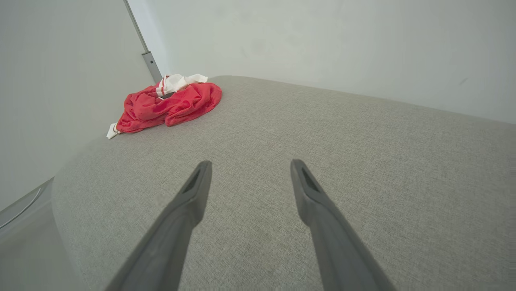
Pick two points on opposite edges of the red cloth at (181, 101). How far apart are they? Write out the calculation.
Real size ≈ 19.4 cm
Opposite edges: (124, 112), (221, 95)
Size in the image = √((221 - 124)² + (112 - 95)²) = 98 px
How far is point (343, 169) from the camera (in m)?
0.21
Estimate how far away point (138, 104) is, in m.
0.35
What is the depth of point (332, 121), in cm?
28.5
